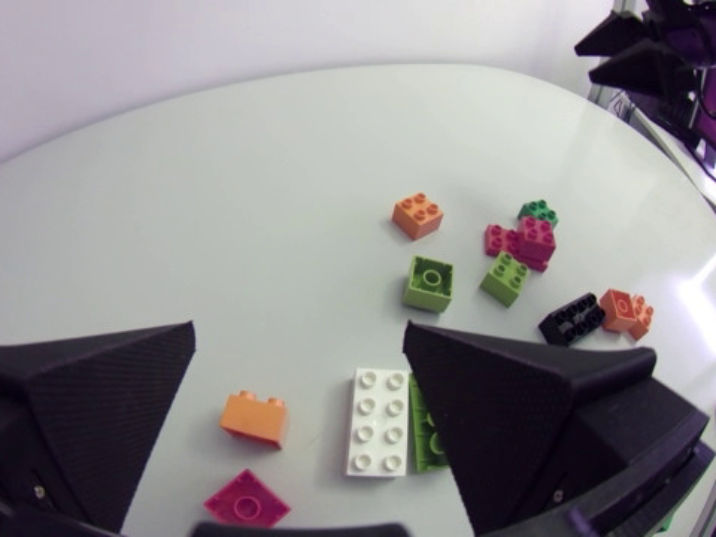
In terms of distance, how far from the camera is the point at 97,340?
0.192 feet

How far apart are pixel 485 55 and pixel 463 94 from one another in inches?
13.35

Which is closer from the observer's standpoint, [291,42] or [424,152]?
[424,152]

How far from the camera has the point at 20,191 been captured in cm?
27.1

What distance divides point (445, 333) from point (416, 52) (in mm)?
725

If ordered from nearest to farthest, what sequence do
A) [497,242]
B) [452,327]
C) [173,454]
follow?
1. [173,454]
2. [452,327]
3. [497,242]

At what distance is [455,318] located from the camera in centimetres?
24.3

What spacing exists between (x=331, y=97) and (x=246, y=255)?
31.9 centimetres

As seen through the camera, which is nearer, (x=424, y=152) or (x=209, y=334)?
(x=209, y=334)

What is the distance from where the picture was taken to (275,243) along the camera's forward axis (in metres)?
0.267

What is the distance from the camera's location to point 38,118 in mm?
322

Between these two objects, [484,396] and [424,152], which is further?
[424,152]

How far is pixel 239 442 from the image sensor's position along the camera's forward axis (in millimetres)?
170

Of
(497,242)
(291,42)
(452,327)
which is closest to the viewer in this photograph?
(452,327)

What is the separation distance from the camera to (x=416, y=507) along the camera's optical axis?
159mm

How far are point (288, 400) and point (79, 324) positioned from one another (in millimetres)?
172

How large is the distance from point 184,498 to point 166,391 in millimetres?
121

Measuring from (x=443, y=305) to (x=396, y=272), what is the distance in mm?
49

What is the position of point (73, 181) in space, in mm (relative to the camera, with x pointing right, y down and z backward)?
(-338, -102, -292)

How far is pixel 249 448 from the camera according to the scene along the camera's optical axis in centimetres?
16.9

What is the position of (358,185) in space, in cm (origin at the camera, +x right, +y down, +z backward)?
(0.2, -8.1, -32.6)

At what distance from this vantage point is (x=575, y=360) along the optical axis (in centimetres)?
5.8

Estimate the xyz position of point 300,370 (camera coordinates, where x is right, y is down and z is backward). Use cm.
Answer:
(-3.4, 6.5, -20.4)
